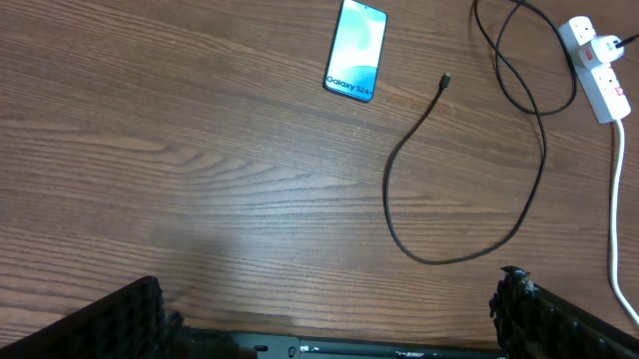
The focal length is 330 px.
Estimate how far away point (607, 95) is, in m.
0.587
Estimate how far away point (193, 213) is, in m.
0.388
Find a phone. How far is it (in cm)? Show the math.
Pixel: (353, 63)
Opposite edges: (332, 45), (380, 56)
Apparent span = sqrt((380 - 332)^2 + (56 - 45)^2) = 49 px
True span: about 7.5 cm
Distance from the camera = focal length * true span / apparent span = 330 * 7.5 / 49 = 50.5 cm
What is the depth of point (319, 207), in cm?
43.1
